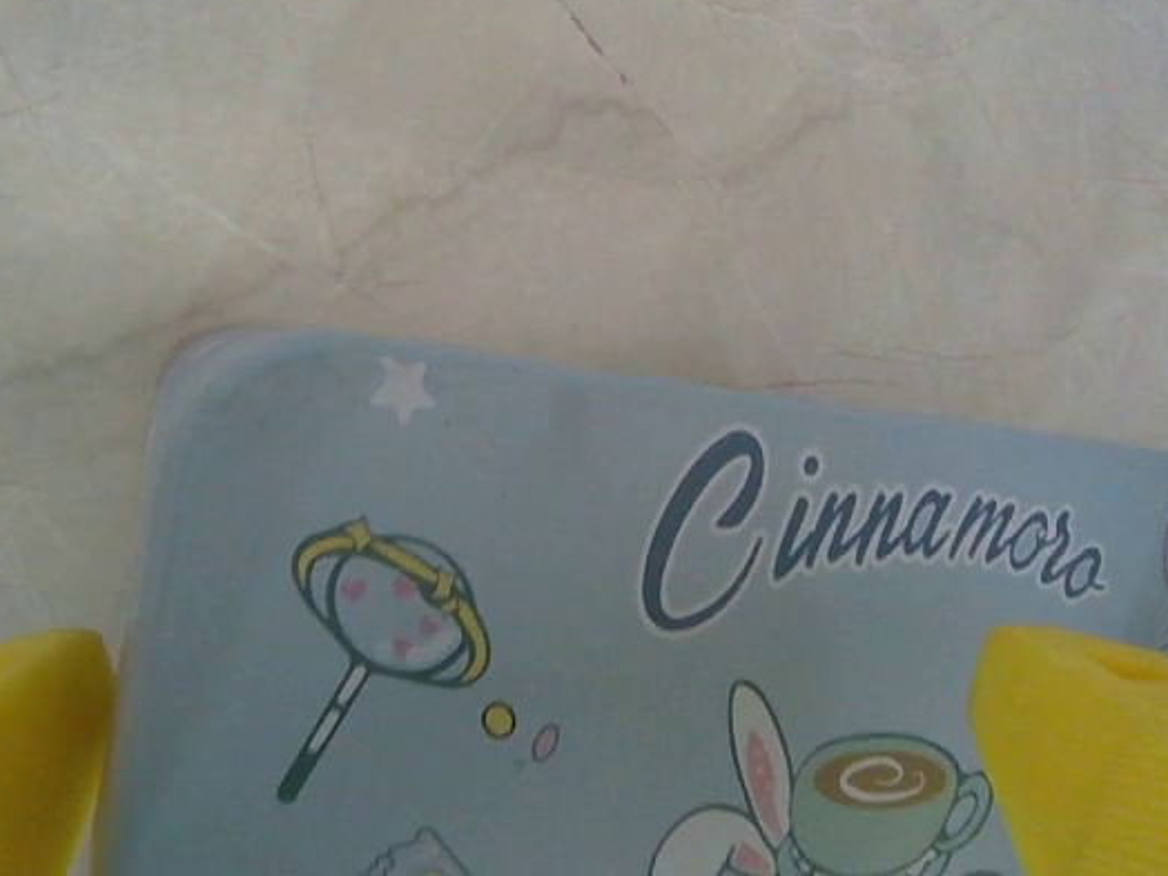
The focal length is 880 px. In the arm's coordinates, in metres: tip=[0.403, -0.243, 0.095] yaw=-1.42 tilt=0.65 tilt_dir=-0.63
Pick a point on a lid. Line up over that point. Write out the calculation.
Lid: at (571, 542)
Where the gripper would land: (543, 675)
Gap right in the image ≈ 0.001 m
Gap up in the image ≈ 0.015 m
Image right, in the arm's axes = (cos(yaw), sin(yaw)) = (cos(-1.42), sin(-1.42)) = (0.150, -0.989)
Image up, in the arm's axes = (-sin(yaw), cos(yaw)) = (0.989, 0.150)
Move = gap right · image right + gap up · image up = 0.001 · (0.150, -0.989) + 0.015 · (0.989, 0.150) = (0.015, 0.001) m
New position = tip + move = (0.403, -0.243) + (0.015, 0.001) = (0.418, -0.242) m
Length of the move = √(0.015² + 0.001²) = 0.015 m
Lined up already (within 0.02 m)? 0.015 < 0.02, so yes
